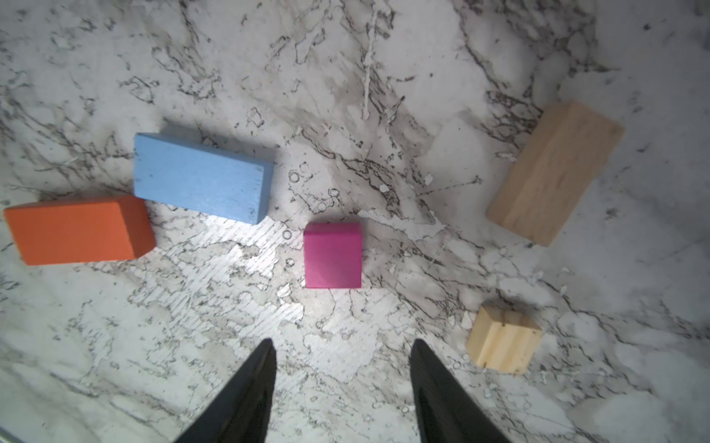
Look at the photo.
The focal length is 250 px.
Left or right of the gripper: the light blue bar at <202, 178>?
A: left
B: right
-> A
What's the z-distance of the light blue bar at <202, 178> from the camera?
A: 12 cm
B: 17 cm
-> A
Robot, how far up or down in your own frame do you need to shift to line up with the light blue bar at <202, 178>?
A: 5 cm up
B: 5 cm down
-> A
